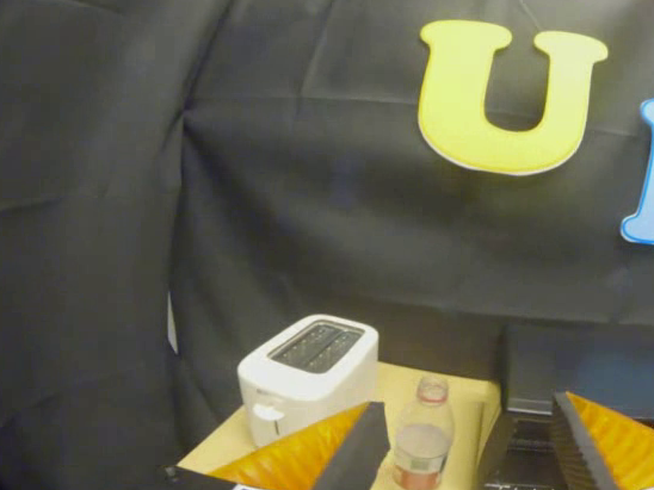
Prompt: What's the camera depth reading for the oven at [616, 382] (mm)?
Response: 337

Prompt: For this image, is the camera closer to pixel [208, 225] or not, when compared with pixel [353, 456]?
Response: no

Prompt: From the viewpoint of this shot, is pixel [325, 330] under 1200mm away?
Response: yes

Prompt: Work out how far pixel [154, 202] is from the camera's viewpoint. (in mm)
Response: 782

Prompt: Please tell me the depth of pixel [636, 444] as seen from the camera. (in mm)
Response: 72

